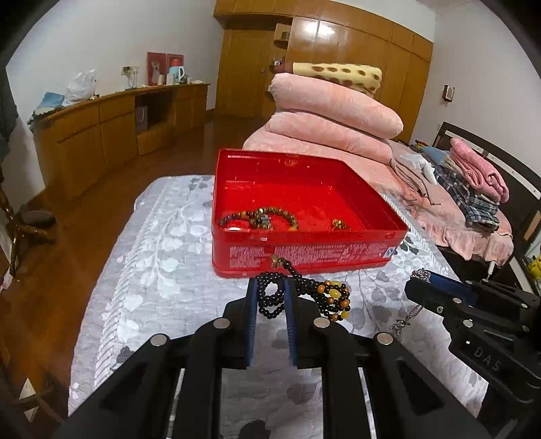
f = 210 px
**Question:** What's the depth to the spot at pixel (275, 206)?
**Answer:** 13.5 in

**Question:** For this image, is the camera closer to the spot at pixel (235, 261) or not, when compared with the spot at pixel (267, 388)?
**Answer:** no

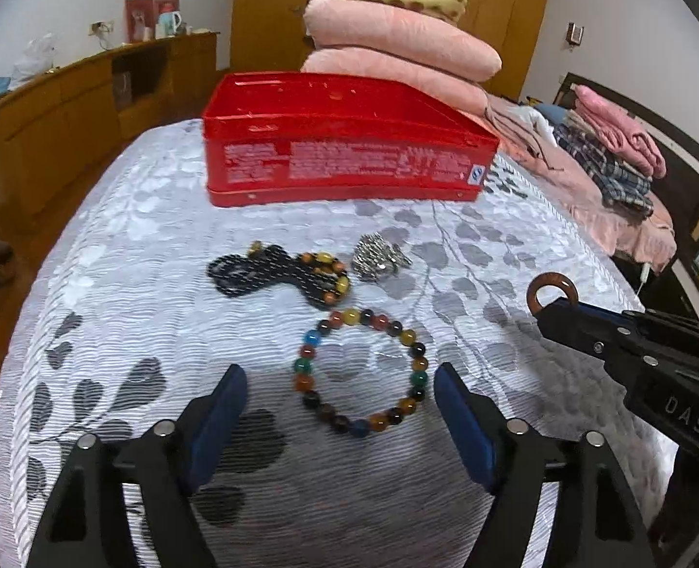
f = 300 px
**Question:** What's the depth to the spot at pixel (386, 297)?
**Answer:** 6.5 in

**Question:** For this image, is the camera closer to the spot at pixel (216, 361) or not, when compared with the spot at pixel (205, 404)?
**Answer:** no

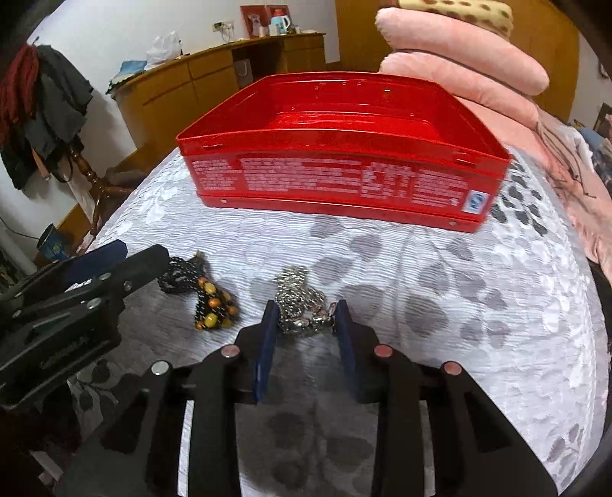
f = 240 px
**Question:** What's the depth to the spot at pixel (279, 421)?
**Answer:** 3.6 in

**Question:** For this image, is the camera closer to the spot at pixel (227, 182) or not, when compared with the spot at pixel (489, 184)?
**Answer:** no

